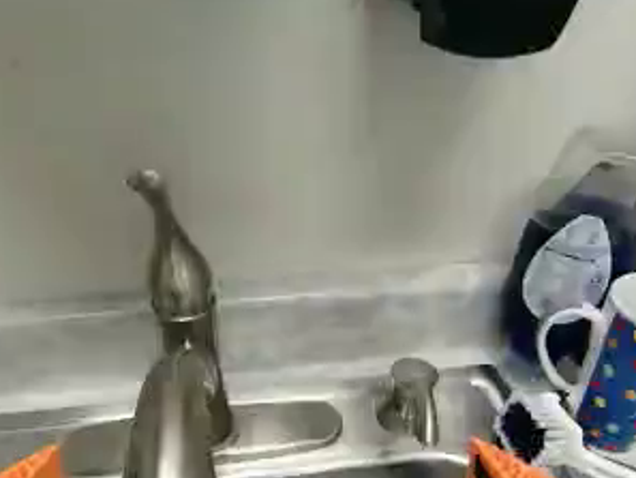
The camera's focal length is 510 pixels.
Question: Estimate how far from the lens point (5, 294) is. Answer in mm. Roughly is fine. Just the number.
Answer: 440

Question: Next, the distance between point (5, 294) and point (131, 155). Answer in mm. Roughly is fine. Just the number.
Answer: 182

Question: Tell me the distance between the camera and point (131, 155). Answer in mm. Roughly is fine. Just the number.
Answer: 410

Question: Please determine how far apart point (270, 56) and point (240, 427) are. Answer in mm. Roughly is fine. Just the number.
Answer: 306

Question: How far is point (270, 56) from where the picture was taken in mm? Roughly is fine. Just the number.
Answer: 402

